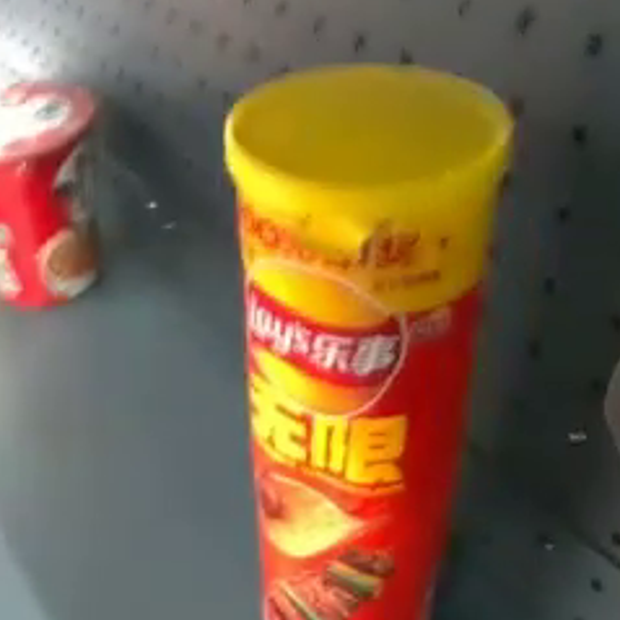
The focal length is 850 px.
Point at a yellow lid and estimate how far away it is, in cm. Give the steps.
Pixel: (369, 128)
Endpoints: (226, 122), (509, 137)
Span in pixels = √((509 - 226)² + (137 - 122)²) = 283 px
Actual span ≈ 6.8 cm
Distance = focal length · actual span / span in pixels = 850 · 6.8 / 283 = 20.4 cm
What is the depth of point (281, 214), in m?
0.20
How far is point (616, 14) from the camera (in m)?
0.21
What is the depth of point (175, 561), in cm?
37.8
